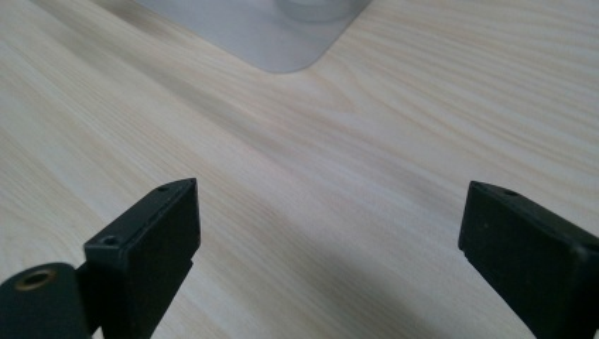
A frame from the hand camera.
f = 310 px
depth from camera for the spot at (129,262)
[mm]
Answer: 60 mm
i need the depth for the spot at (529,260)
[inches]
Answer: 2.8 in
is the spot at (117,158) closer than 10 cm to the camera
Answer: no
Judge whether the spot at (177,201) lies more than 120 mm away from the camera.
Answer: no
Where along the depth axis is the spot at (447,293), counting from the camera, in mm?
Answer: 134 mm
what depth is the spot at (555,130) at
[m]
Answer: 0.163 m
